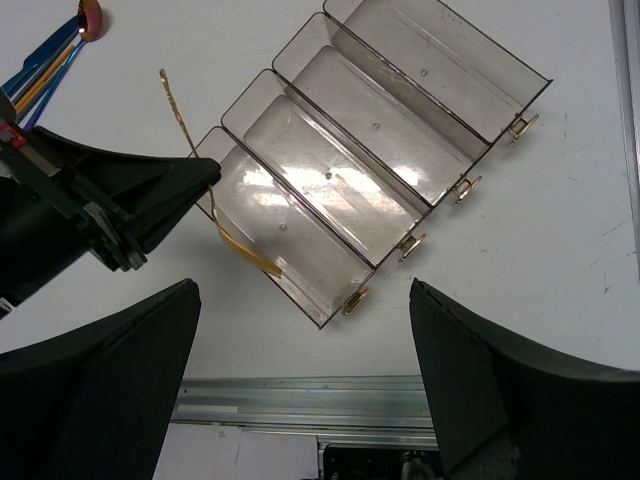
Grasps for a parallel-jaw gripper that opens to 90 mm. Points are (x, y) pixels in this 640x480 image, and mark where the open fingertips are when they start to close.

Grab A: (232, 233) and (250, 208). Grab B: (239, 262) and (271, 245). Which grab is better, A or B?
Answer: B

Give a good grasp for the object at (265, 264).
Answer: [[244, 266], [262, 242]]

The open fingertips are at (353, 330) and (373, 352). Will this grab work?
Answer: No

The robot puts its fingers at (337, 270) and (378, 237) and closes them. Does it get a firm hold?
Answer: No

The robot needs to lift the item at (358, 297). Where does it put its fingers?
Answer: [[346, 288], [366, 308]]

